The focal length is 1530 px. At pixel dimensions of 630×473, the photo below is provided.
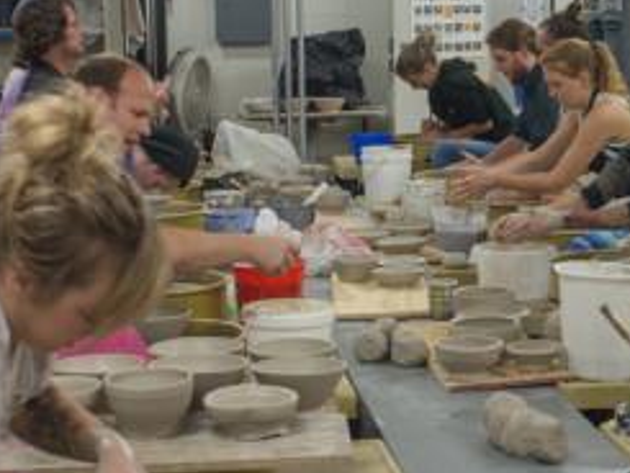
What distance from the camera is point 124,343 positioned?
10.1 feet

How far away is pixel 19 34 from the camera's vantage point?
497 cm

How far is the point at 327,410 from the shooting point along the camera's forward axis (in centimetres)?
275

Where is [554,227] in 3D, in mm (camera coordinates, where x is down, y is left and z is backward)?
(-28, -712, -4543)

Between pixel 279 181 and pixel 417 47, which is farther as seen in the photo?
pixel 417 47

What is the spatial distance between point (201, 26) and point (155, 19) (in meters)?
0.61

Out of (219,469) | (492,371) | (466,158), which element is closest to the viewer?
(219,469)

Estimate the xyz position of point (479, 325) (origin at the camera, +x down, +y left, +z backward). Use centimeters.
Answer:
(20, -38, -351)

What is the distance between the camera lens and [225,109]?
10.9m

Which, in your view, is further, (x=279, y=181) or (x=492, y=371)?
(x=279, y=181)

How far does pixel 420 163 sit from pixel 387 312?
11.4 feet

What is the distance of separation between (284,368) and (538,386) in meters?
0.77

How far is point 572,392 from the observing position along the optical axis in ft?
10.3

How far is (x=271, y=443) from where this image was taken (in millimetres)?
2410

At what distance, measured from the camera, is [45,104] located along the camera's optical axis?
202cm

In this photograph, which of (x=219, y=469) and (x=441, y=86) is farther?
(x=441, y=86)

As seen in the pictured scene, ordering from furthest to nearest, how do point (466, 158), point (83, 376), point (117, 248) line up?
point (466, 158) → point (83, 376) → point (117, 248)

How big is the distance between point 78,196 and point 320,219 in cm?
354

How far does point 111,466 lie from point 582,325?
1406mm

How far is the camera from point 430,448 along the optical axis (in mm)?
2813

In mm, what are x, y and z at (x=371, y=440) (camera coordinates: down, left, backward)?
(398, -109, -2978)

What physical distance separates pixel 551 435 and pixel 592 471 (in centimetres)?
10

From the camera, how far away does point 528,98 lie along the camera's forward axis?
22.4 ft
